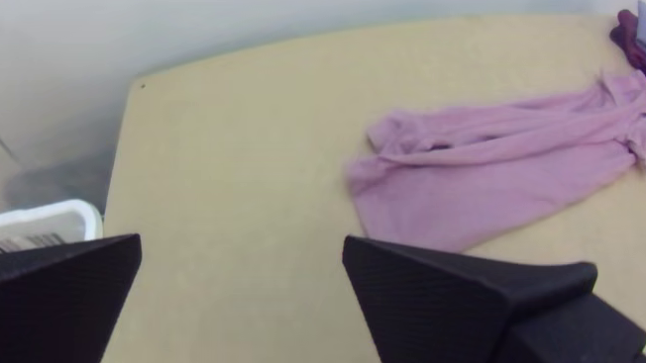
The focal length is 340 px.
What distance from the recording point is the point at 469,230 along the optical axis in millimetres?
326

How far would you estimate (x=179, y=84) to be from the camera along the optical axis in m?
0.468

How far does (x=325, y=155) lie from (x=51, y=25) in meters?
0.464

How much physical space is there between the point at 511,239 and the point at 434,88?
0.220m

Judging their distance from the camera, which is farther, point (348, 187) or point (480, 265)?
point (348, 187)

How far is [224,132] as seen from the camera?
41.0 centimetres

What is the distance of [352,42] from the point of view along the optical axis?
495 mm

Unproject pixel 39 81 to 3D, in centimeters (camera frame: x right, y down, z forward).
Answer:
(-49.1, -17.6, 42.9)

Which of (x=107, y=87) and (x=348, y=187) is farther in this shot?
(x=107, y=87)

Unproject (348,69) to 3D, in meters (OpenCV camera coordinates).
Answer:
(0.039, -0.154, 0.460)

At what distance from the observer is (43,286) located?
4.7 centimetres

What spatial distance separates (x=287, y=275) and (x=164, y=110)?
0.978 ft

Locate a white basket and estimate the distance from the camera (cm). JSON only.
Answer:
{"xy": [86, 222], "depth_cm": 33.3}

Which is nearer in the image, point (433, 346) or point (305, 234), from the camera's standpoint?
point (433, 346)

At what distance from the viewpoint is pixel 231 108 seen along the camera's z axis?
43.2 cm

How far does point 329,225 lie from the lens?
0.338 meters

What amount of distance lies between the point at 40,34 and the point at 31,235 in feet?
1.078

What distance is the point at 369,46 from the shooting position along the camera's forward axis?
486mm
